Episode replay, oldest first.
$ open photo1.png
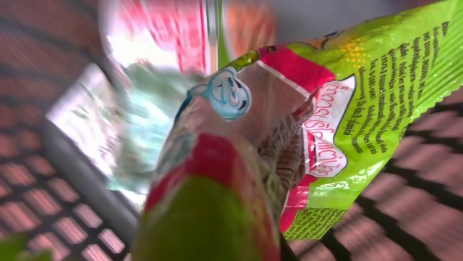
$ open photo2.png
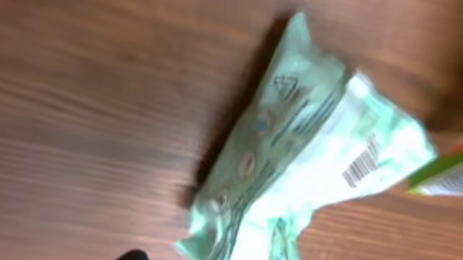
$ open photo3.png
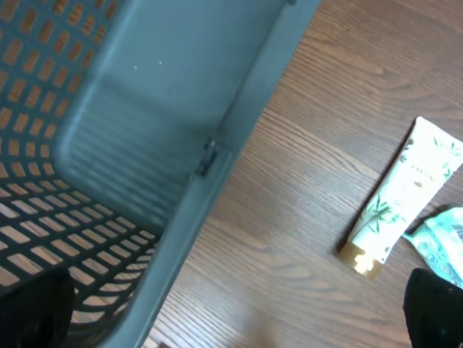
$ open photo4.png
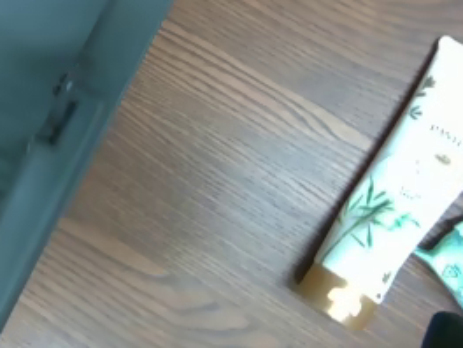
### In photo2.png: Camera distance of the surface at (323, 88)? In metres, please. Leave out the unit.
0.183

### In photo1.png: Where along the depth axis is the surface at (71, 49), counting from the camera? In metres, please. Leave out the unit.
0.183

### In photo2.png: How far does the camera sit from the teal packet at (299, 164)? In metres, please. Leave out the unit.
0.176

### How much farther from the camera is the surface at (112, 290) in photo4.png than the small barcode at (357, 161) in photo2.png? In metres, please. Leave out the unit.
0.249

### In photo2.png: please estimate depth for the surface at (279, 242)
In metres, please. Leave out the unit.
0.194

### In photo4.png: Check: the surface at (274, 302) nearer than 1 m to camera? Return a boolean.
true

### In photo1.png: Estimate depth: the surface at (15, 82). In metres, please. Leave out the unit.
0.168

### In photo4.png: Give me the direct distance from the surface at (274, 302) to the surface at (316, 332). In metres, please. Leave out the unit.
0.037

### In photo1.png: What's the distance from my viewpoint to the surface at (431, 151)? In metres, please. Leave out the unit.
0.170

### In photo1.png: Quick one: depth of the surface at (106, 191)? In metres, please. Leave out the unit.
0.262

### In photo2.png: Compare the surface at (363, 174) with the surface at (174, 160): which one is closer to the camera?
surface at (363, 174)

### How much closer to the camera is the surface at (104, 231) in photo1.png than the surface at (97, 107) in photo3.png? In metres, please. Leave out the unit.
0.222

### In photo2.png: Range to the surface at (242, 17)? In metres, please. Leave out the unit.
0.198

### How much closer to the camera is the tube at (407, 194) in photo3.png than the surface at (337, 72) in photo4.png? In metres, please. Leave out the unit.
0.062

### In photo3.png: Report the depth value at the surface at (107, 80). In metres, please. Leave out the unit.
0.465

